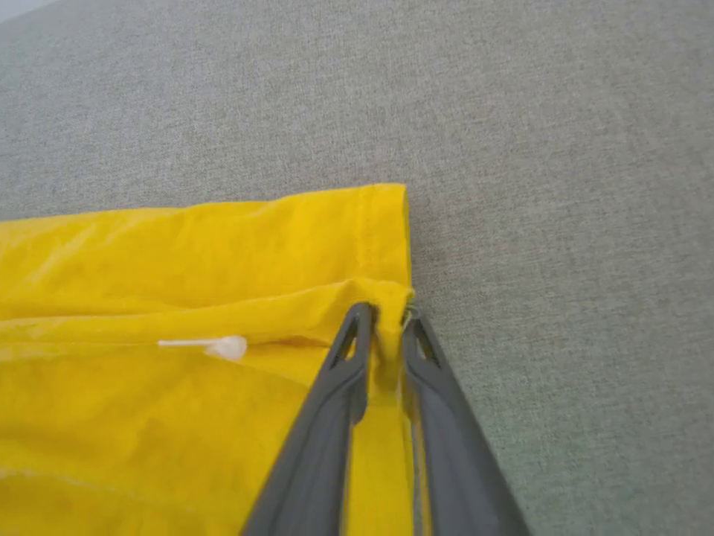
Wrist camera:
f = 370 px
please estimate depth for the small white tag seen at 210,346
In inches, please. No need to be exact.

Its depth is about 5 inches.

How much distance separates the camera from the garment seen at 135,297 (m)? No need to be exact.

0.14 metres or so.

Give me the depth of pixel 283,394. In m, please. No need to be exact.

The camera is 0.13 metres from pixel 283,394.

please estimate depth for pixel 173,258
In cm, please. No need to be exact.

Approximately 14 centimetres.

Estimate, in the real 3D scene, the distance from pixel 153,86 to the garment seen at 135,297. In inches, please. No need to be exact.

Straight line: 5 inches.

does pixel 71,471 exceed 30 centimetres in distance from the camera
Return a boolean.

False

